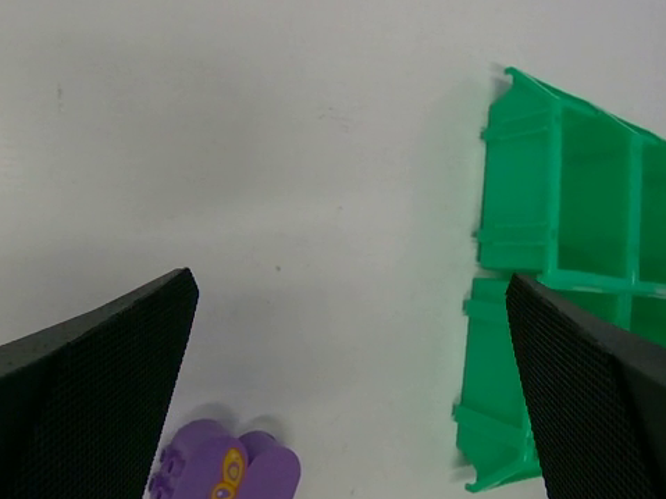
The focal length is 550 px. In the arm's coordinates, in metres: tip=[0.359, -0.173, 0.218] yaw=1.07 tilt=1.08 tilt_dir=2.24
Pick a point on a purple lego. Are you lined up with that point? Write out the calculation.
Purple lego: at (220, 483)
Where the gripper would land if lowered vertically: (150, 261)
Error right in the picture ≈ 0.035 m
Error up in the picture ≈ -0.124 m
Picture right, in the arm's axes = (cos(yaw), sin(yaw)) = (cos(1.07), sin(1.07)) = (0.480, 0.877)
Picture up, in the arm's axes = (-sin(yaw), cos(yaw)) = (-0.877, 0.480)
Move = error right × picture right + error up × picture up = 0.035 × (0.480, 0.877) + (-0.124) × (-0.877, 0.480) = (0.126, -0.029) m
New position = tip + move = (0.359, -0.173) + (0.126, -0.029) = (0.485, -0.202) m
Distance to move = √(0.126² + (-0.029)²) = 0.129 m
Lined up (within 0.02 m)? 0.129 ≥ 0.02, so no
